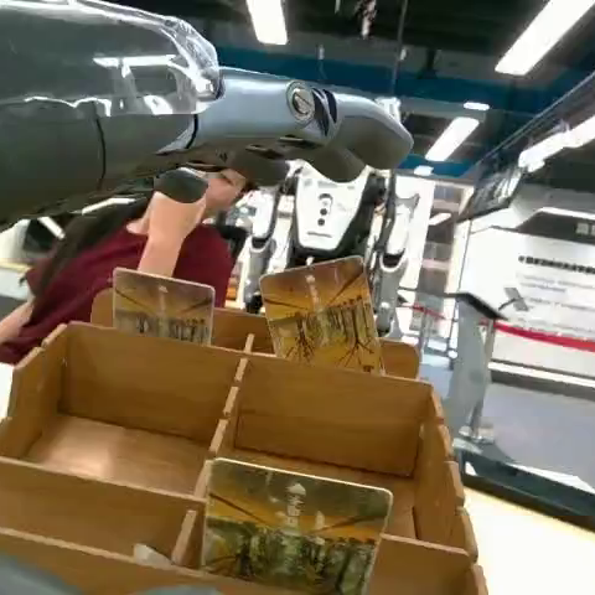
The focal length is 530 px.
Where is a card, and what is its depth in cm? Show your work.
Location: (294, 527)
Edges: (205, 514), (376, 547)
Size in the image = √((376 − 205)² + (547 − 514)²) = 174 px
Actual size ≈ 5.3 cm
Depth = focal length × actual size / size in the image = 530 × 5.3 / 174 = 16.1 cm
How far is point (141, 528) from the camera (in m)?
0.188
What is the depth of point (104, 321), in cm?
29.9
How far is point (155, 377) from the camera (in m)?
0.273
